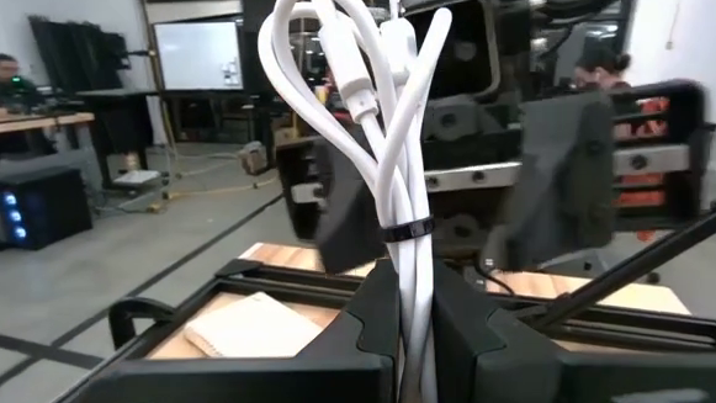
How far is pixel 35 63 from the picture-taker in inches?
148.23

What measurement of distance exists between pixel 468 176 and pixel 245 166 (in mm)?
4847

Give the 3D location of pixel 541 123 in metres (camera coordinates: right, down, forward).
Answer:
(0.069, -0.029, 0.148)

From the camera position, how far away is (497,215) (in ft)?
0.601

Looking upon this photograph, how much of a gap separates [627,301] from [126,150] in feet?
14.199

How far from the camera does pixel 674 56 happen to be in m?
3.484

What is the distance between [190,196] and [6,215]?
1408 millimetres

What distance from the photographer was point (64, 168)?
9.802ft

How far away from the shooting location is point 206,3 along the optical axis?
186.75 inches

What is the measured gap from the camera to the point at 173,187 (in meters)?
4.166

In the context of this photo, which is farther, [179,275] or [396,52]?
[179,275]

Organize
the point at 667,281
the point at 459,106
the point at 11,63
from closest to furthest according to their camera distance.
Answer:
the point at 459,106 < the point at 667,281 < the point at 11,63

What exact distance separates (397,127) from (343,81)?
1.7 cm

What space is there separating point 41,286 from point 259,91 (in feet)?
9.123

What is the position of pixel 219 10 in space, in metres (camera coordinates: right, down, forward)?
(-1.644, -2.278, 4.816)

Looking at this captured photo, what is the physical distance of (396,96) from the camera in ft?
0.305

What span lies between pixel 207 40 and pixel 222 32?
202mm

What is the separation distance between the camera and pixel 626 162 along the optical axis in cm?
15.3

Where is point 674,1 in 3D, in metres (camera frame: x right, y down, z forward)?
(2.777, -1.751, 3.420)

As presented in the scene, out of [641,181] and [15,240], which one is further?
[15,240]

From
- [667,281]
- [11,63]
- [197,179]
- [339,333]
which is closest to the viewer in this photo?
[339,333]

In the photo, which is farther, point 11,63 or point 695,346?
point 11,63

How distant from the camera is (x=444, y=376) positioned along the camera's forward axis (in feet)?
0.243
